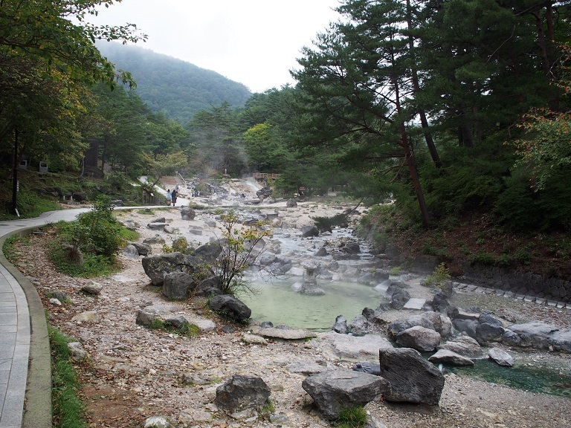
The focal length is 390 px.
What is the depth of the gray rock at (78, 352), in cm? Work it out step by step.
Edges: (69, 351), (86, 352)
Real size ≈ 21.8 cm
Apparent size = sqrt((86 - 69)^2 + (352 - 351)^2) = 17 px
Depth = focal length * real size / apparent size = 390 * 21.8 / 17 = 500.1 cm
